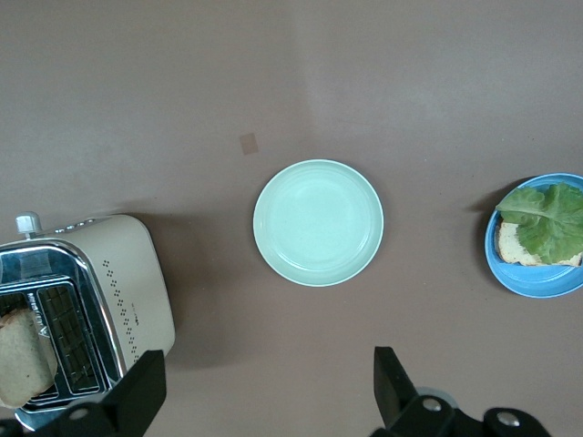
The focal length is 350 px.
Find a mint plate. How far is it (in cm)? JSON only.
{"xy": [318, 223], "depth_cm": 55.8}
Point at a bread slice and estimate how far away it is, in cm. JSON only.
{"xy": [23, 356], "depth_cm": 40.7}
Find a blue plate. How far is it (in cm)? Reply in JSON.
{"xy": [537, 274], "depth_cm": 56.5}
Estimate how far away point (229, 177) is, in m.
0.553
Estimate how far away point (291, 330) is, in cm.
60.4
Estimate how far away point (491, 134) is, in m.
0.533
